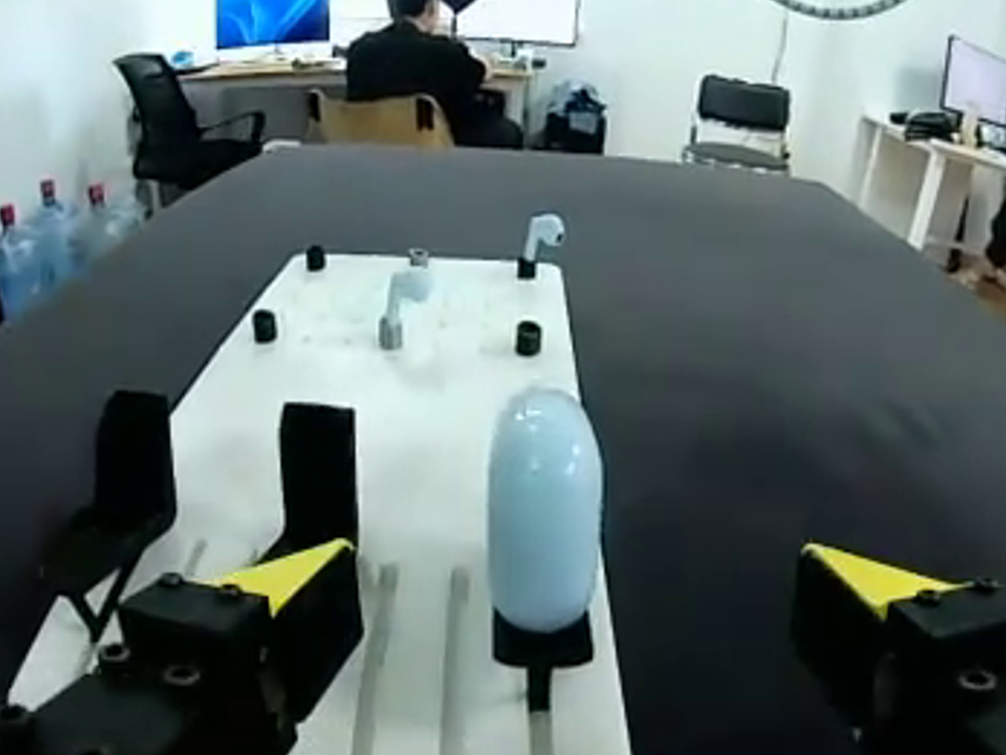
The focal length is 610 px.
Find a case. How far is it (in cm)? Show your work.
Pixel: (542, 496)
Edge pixels: (491, 508), (603, 512)
Span in the image = √((603 - 491)² + (512 - 508)²) = 112 px
Actual span ≈ 2.2 cm
Depth = focal length · actual span / span in the image = 610 · 2.2 / 112 = 12.0 cm
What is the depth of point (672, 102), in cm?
267.3
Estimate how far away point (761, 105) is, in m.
1.912
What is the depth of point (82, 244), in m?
1.396
